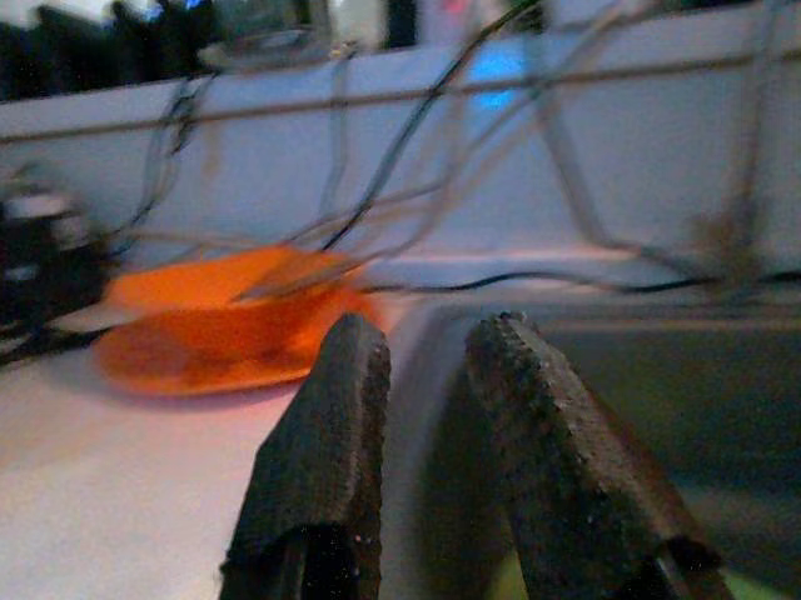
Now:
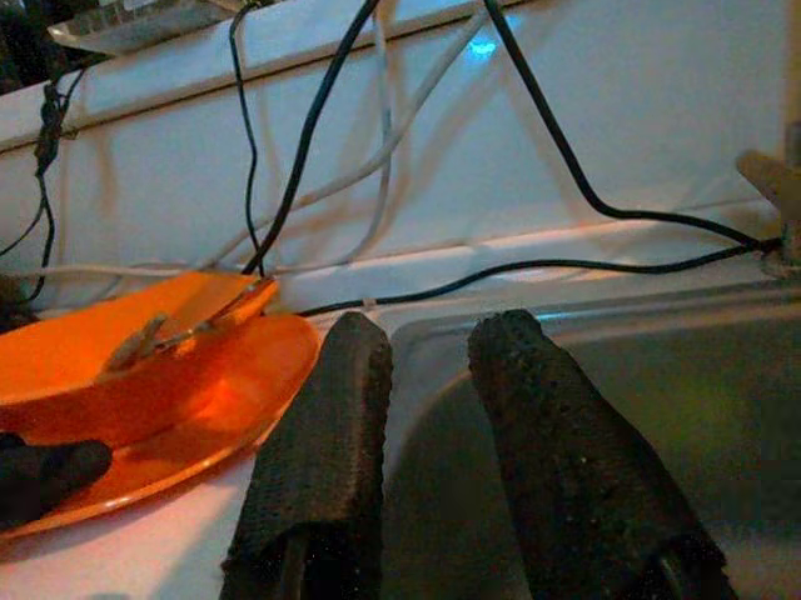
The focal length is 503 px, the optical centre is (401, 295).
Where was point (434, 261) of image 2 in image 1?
[466, 262]
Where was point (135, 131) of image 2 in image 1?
[243, 130]
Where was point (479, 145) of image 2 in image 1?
[514, 178]
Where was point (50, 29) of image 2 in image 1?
[200, 51]
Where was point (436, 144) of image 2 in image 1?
[481, 173]
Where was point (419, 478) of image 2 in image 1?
[455, 402]
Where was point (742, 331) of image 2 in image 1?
[688, 337]
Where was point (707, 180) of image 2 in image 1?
[680, 227]
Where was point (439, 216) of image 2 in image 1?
[475, 228]
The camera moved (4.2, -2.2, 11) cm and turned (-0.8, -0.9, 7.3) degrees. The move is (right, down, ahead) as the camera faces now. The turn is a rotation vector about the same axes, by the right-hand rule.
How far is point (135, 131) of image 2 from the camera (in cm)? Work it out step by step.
Same point in image 1: (243, 130)
Lens distortion: small
With the camera's turn undone = (243, 130) rotated by (0.8, 0.9, -7.3) degrees = (231, 144)
Disparity in x = 231 - 135 = 96 px
Pixels from centre = 231 - 401 = -170 px
Depth = (focal length · move right - pixels from centre · move ahead) / disparity = (503 · 4.2 - (-170) · 11) / 96 = (2112.6 - (-1870)) / 96 = 3982.6 / 96 = 41.5 cm
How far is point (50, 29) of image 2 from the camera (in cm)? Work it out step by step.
Same point in image 1: (200, 51)
Lens distortion: small
With the camera's turn undone = (200, 51) rotated by (0.8, 0.9, -7.3) degrees = (178, 71)
Disparity in x = 178 - 50 = 128 px
Pixels from centre = 178 - 401 = -223 px
Depth = (focal length · move right - pixels from centre · move ahead) / disparity = (503 · 4.2 - (-223) · 11) / 128 = (2112.6 - (-2453)) / 128 = 4565.6 / 128 = 35.7 cm
